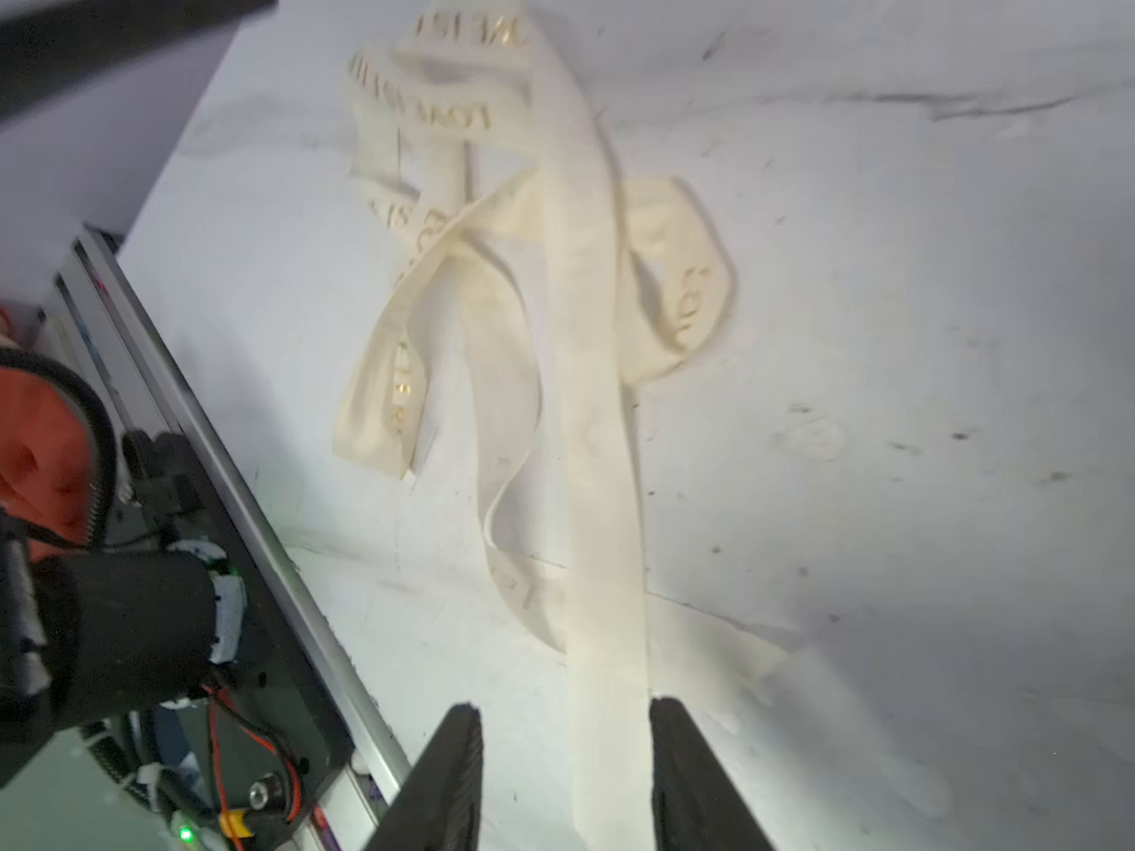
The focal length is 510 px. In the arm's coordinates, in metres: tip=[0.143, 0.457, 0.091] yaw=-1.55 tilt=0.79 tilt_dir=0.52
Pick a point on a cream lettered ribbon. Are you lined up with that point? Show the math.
Cream lettered ribbon: pixel (515, 104)
Where the gripper would land, going straight down: (653, 657)
Gap right in the picture ≈ -0.047 m
Gap up in the picture ≈ 0.199 m
Picture right, in the arm's axes = (cos(yaw), sin(yaw)) = (cos(-1.55), sin(-1.55)) = (0.021, -1.000)
Picture up, in the arm's axes = (-sin(yaw), cos(yaw)) = (1.000, 0.021)
Move = gap right · picture right + gap up · picture up = -0.047 · (0.021, -1.000) + 0.199 · (1.000, 0.021) = (0.198, 0.051) m
Goal = tip + move = (0.143, 0.457) + (0.198, 0.051) = (0.341, 0.508) m
Distance to move = √(0.198² + 0.051²) = 0.204 m
Lined up (within 0.02 m)? 0.204 ≥ 0.02, so no
